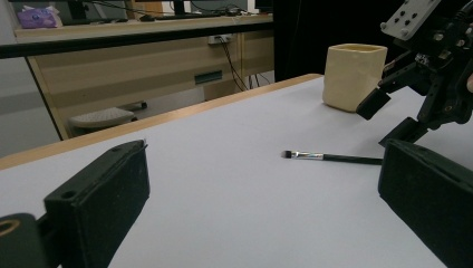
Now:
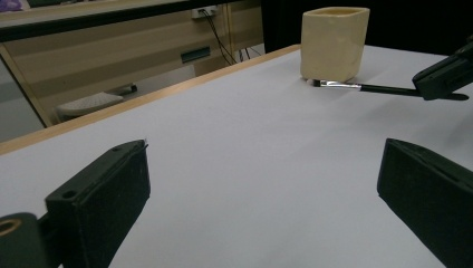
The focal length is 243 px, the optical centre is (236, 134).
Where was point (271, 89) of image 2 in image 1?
[296, 112]
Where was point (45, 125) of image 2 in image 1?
[61, 137]
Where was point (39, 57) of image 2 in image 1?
[64, 70]
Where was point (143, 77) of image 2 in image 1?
[156, 95]
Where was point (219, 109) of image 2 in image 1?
[250, 127]
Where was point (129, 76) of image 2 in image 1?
[144, 93]
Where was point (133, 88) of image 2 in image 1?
[143, 105]
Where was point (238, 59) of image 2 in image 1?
[247, 84]
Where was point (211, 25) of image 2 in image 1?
[225, 50]
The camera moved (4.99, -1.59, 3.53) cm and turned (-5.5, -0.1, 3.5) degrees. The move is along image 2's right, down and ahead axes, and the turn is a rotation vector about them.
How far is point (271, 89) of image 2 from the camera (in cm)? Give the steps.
Same point in image 1: (296, 112)
Lens distortion: small
Without the rotation = (296, 112) rotated by (5.5, 0.1, -3.5) degrees = (295, 84)
Disparity in x = 295 - 271 = 24 px
Pixels from centre = 295 - 236 = 59 px
Depth = (focal length * move right - pixels from centre * move ahead) / disparity = (243 * 4.99 - 59 * 3.53) / 24 = (1212.57 - 208.27) / 24 = 1004.3 / 24 = 41.8 cm
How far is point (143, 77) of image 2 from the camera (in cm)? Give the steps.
Same point in image 1: (156, 95)
Lens distortion: small
Without the rotation = (156, 95) rotated by (5.5, 0.1, -3.5) degrees = (152, 76)
Disparity in x = 152 - 143 = 9 px, too small to triangulate
Depth ~ 141.6 cm
